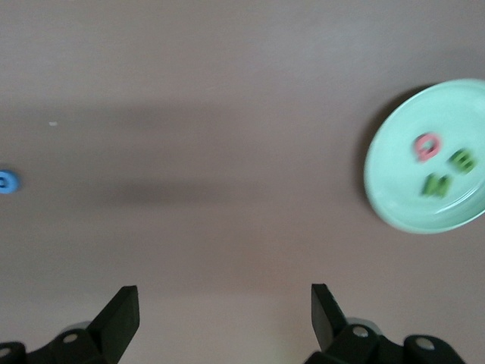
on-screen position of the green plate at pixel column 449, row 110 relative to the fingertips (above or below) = Above.
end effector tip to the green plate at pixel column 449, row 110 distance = 371 mm.
